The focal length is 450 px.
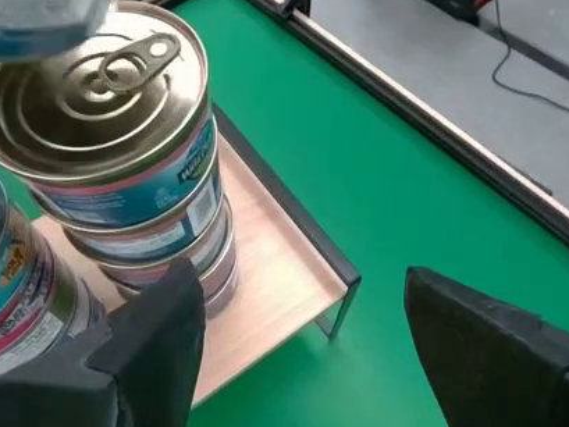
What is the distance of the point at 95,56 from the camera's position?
0.173 meters

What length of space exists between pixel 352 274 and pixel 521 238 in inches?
12.10

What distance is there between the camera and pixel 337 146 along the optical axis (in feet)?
1.942

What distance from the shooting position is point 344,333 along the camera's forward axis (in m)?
0.478

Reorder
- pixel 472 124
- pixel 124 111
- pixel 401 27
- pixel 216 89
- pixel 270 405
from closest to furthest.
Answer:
1. pixel 124 111
2. pixel 270 405
3. pixel 216 89
4. pixel 472 124
5. pixel 401 27

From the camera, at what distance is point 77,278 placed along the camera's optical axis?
286 millimetres

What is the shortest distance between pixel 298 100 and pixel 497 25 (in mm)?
1838

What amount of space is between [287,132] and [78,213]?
0.453 metres

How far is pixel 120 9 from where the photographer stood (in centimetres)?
18.3

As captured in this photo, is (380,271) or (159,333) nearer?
(159,333)

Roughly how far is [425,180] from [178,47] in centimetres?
45.0

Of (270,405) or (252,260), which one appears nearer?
(252,260)

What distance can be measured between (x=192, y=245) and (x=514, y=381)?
0.575ft

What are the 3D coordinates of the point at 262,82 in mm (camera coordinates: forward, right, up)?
(647, -33, 188)

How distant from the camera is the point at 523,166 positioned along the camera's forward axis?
1.661 meters

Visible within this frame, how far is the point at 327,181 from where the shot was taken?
1.863 ft

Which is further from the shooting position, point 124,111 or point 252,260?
point 252,260

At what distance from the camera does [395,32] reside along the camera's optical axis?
6.620ft

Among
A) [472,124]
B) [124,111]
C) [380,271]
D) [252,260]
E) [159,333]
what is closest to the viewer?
[159,333]

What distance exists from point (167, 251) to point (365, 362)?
12.33 inches

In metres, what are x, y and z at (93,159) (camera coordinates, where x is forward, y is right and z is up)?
(0.150, -0.065, 0.018)

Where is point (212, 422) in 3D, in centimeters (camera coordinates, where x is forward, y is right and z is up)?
(43.6, -7.0, -20.1)

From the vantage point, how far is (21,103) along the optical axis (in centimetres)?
16.0
